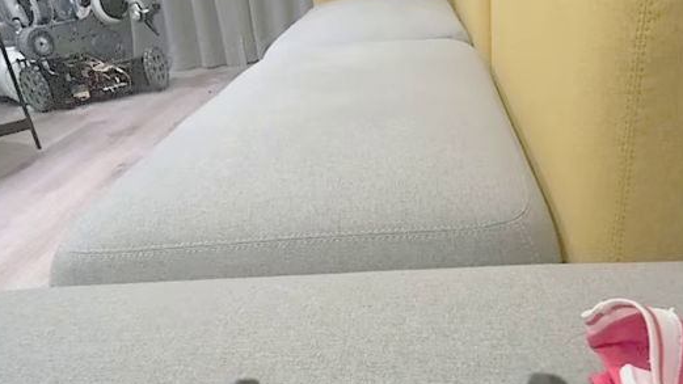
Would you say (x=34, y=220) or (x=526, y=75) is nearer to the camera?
(x=526, y=75)

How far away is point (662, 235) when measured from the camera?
57.7 cm

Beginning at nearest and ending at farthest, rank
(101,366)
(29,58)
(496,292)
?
(101,366) < (496,292) < (29,58)

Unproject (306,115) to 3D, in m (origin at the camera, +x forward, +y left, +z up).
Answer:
(0.977, 0.050, 0.104)

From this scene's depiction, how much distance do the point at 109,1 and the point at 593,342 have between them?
360.2cm

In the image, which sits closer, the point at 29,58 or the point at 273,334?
the point at 273,334

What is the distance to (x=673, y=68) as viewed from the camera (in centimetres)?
53.3

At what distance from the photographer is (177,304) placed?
0.475m

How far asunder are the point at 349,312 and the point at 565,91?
0.407 m

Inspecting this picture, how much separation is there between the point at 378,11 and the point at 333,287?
1.994m

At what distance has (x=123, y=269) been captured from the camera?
699 millimetres

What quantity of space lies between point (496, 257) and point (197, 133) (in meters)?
0.527

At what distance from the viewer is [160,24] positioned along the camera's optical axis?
151.23 inches

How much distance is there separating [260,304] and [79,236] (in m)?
0.368

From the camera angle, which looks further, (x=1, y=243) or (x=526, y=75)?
(x=1, y=243)

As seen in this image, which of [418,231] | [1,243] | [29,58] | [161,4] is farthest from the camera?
[161,4]

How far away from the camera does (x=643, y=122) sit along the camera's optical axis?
21.97 inches

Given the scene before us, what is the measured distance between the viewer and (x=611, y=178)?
0.594m

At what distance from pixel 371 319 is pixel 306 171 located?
38.4 centimetres

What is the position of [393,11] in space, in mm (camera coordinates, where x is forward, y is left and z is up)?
(2311, -176, 580)

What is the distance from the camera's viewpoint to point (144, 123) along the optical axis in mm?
2847

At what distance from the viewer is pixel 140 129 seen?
2.804 metres

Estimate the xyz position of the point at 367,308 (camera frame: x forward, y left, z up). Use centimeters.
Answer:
(42.7, -1.7, -7.7)
